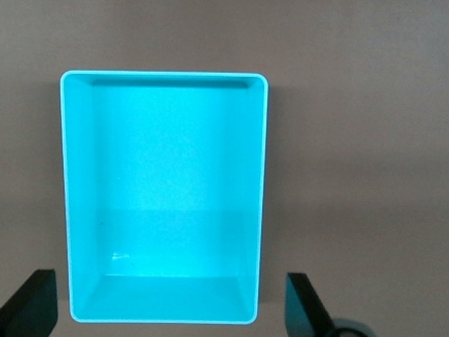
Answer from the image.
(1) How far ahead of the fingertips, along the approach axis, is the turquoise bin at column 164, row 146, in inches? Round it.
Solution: The axial distance from the jaws to the turquoise bin at column 164, row 146 is 16 in.
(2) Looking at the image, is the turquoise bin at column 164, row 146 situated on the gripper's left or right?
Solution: With the gripper as reference, the turquoise bin at column 164, row 146 sits to the left.
